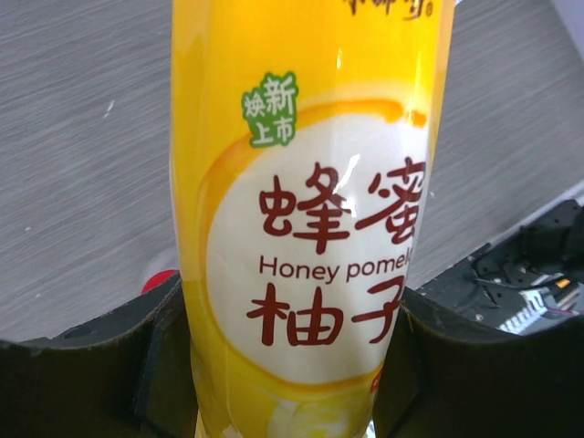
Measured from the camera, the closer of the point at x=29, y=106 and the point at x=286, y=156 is the point at x=286, y=156.
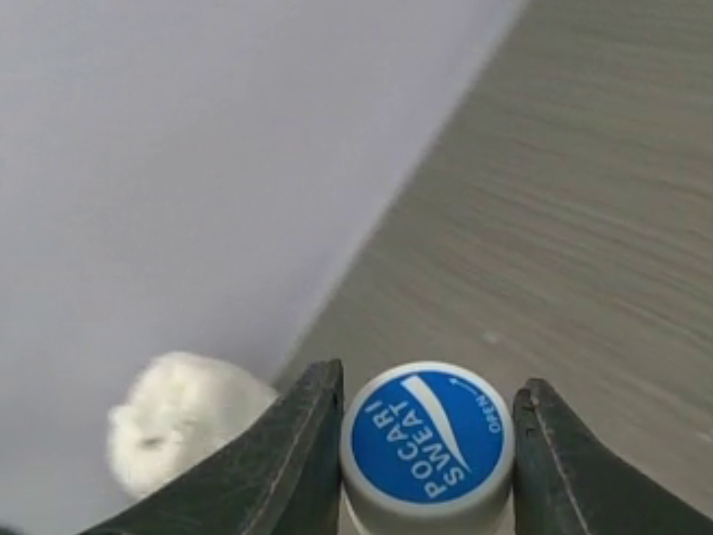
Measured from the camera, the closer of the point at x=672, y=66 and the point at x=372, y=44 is the point at x=672, y=66.
